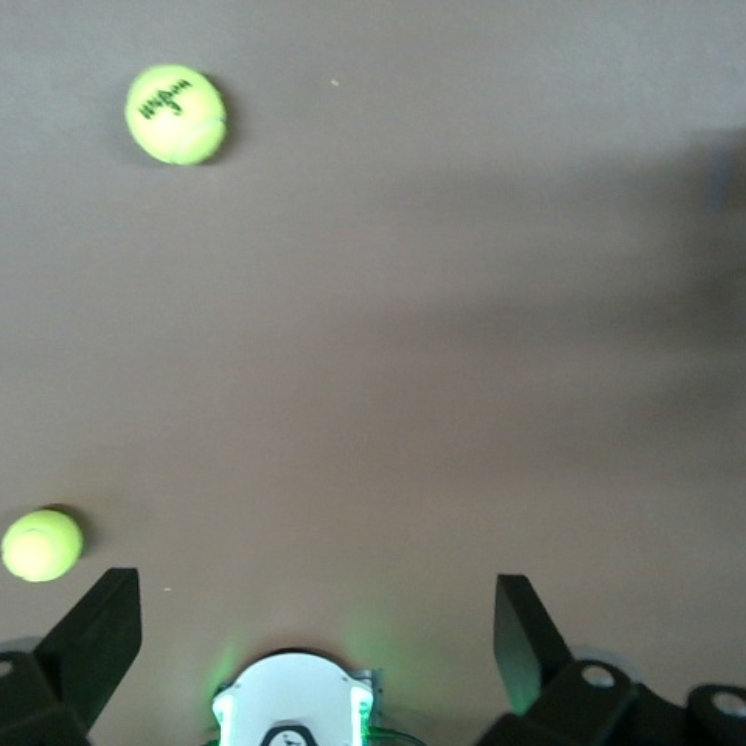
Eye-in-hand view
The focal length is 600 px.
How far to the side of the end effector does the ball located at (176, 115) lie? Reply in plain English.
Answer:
Measured left/right from the fingertips, the ball located at (176, 115) sits 11.7 cm to the left.
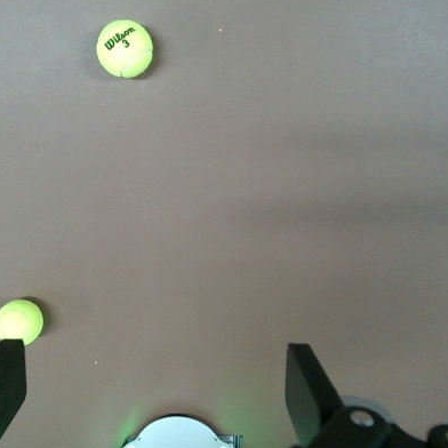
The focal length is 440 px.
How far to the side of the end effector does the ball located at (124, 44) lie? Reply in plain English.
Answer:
Measured left/right from the fingertips, the ball located at (124, 44) sits 6.2 cm to the left.
